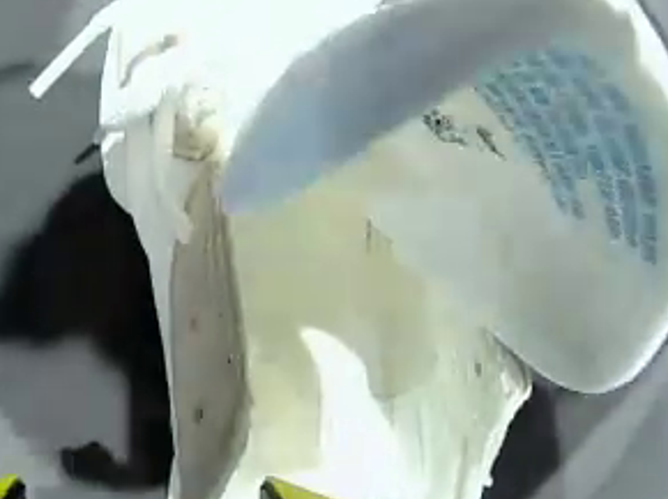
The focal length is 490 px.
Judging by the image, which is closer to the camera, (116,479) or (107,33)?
(116,479)

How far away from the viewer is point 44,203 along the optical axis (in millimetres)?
160

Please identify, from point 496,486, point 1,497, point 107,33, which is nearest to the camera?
point 1,497

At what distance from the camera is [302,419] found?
17.8cm

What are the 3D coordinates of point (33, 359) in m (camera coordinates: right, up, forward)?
(-0.109, -0.040, 0.151)

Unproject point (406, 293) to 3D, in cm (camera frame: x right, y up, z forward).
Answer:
(2.9, -1.6, 19.2)

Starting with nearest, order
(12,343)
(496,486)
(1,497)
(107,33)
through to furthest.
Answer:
(1,497)
(12,343)
(107,33)
(496,486)

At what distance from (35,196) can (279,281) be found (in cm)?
9.9

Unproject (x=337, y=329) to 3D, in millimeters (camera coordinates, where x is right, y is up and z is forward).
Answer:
(2, -30, 185)

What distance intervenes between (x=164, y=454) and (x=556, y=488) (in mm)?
213

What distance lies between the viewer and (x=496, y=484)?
0.216 m

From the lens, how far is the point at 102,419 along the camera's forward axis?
0.158 meters

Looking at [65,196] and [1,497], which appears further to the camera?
[65,196]

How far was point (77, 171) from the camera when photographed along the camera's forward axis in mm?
166

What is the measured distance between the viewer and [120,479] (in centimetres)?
15.7

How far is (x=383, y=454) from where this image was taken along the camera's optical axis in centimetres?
18.8

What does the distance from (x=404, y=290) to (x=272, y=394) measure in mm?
65

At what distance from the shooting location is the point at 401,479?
189 mm

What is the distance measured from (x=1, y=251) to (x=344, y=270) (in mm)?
131

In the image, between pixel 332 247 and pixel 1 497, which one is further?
pixel 332 247

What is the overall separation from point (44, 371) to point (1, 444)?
36 mm

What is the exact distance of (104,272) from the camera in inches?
6.50

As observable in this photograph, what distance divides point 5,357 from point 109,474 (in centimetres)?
6.1
